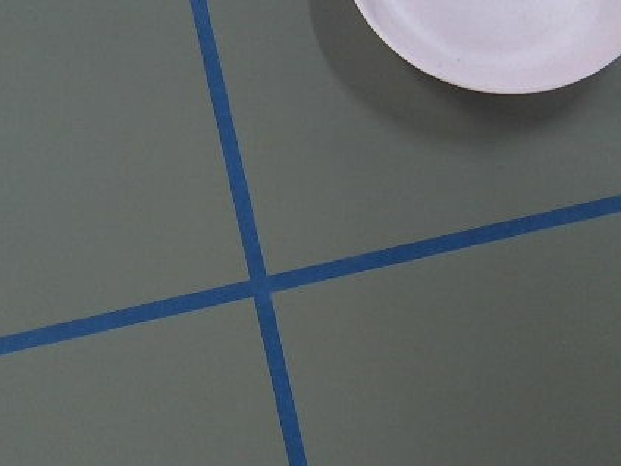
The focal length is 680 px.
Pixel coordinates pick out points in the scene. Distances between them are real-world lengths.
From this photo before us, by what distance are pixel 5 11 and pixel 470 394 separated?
0.371 m

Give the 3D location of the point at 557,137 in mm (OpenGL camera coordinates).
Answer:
(153, 59, -422)

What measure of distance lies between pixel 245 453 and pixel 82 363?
0.108 metres

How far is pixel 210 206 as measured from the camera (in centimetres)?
41.2

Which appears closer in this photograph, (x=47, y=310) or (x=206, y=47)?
(x=47, y=310)

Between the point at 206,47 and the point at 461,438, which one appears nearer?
the point at 461,438

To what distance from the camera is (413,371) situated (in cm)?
40.0

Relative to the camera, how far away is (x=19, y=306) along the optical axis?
401 millimetres

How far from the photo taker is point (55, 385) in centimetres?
39.4

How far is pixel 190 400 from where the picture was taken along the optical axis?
0.395 meters

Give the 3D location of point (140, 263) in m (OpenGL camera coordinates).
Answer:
(-0.101, -0.018, -0.406)

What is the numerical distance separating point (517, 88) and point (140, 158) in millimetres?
229

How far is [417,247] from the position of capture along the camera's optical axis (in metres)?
0.411

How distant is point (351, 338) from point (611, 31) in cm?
24.3

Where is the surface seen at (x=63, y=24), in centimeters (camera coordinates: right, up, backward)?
(-15.5, 13.1, -42.7)

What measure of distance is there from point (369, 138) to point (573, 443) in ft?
0.704

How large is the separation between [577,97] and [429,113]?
94 millimetres

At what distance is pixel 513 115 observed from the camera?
424mm

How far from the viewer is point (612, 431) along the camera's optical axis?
15.63 inches

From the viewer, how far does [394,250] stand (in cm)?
41.0
